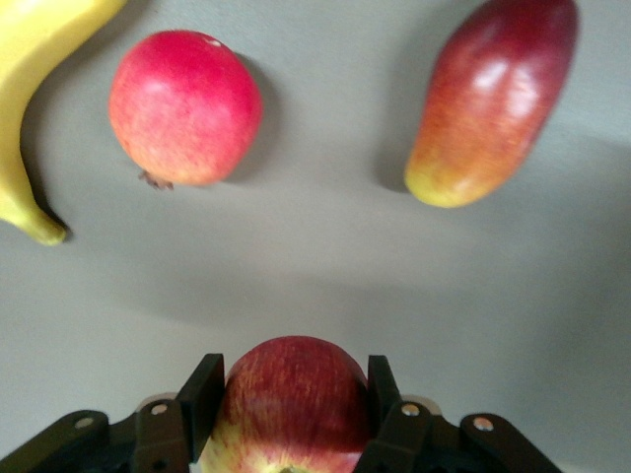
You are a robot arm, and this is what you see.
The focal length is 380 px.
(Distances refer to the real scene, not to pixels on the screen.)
Checking: how far is point 257,387 from point 117,392? Tell me briefly.

Around 26 cm, point to point.

From this vantage point, how far off is point 257,387? Tell me briefly.

About 13 cm.

I'd like the distance from the camera to point 105,134. Tell me briefly.

Approximately 25 cm.

is point 226,203 nearer to camera compared to point 117,392
(yes/no)

yes

Of point 282,17 and point 574,325, which is a longer way from the camera? Tell me briefly.

Point 574,325 is more distant.

